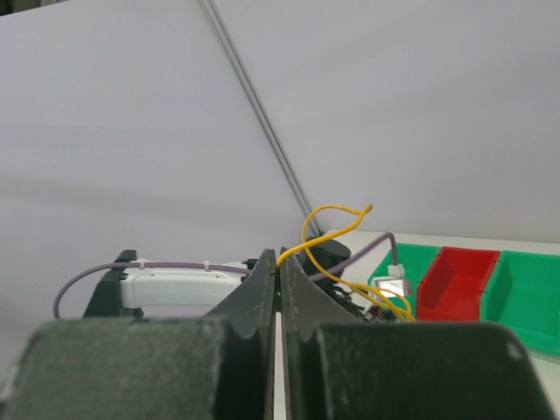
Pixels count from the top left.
> What distance separates the spot at (74, 240) from the camera (cm)? No need to be exact. Reply in plain English.
81 cm.
> Estimate how far from the lens the spot at (208, 20) is. Give it in cm. No need to be exact. Reply in plain English.
It's about 101 cm away.
> Is the distance from the camera to the spot at (282, 194) smaller than the distance from the camera to the spot at (210, 122)? Answer yes or no.
No.
> What's the distance to the spot at (531, 73) from the camera position (cm)? No need to be exact. Reply in plain English.
60 cm.
